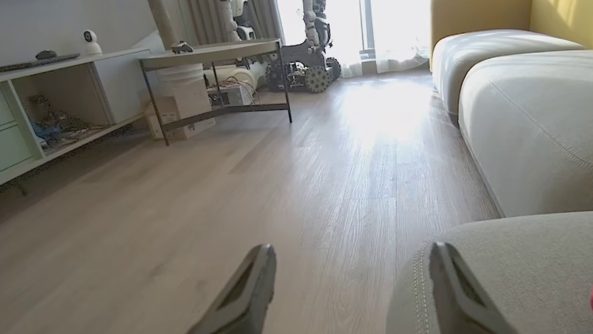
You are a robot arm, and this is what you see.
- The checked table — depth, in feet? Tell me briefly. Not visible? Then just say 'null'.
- null
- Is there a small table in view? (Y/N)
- Y
